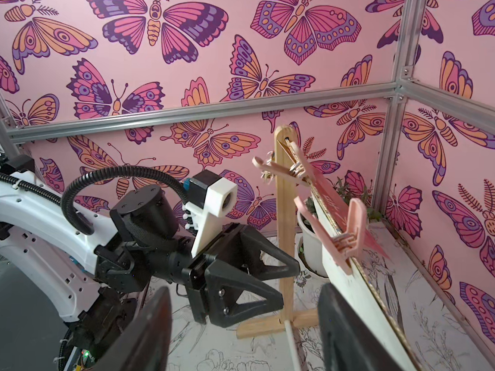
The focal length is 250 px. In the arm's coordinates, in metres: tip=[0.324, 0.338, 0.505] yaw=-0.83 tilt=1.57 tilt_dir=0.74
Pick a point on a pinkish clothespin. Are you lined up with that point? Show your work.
Pinkish clothespin: at (344, 247)
Spot straight below the gripper: below the picture
Error right in the picture ≈ 0.061 m
Error up in the picture ≈ 0.062 m
Picture right, in the arm's axes = (cos(yaw), sin(yaw)) = (cos(-0.83), sin(-0.83)) = (0.675, -0.738)
Picture up, in the arm's axes = (-sin(yaw), cos(yaw)) = (0.738, 0.675)
Move = error right * picture right + error up * picture up = 0.061 * (0.675, -0.738) + 0.062 * (0.738, 0.675) = (0.087, -0.003) m
Goal = tip + move = (0.324, 0.338) + (0.087, -0.003) = (0.411, 0.335) m
Length of the move = sqrt(0.087^2 + (-0.003)^2) = 0.087 m
Lined up (within 0.02 m)? 0.087 >= 0.02, so no
